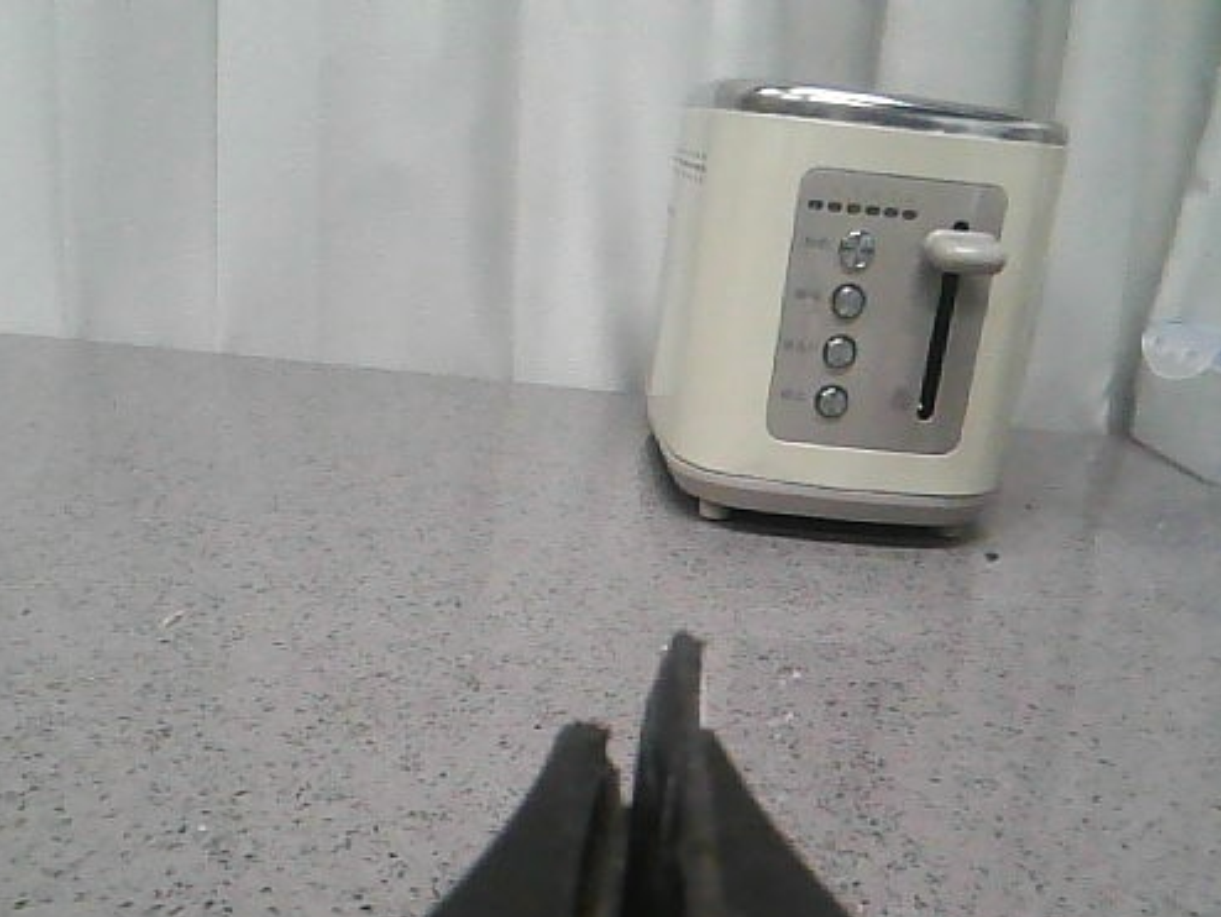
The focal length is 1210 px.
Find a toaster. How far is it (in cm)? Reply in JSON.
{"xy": [858, 236], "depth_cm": 47.7}
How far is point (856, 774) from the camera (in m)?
0.336
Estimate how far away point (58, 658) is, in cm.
35.5
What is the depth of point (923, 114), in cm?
46.8
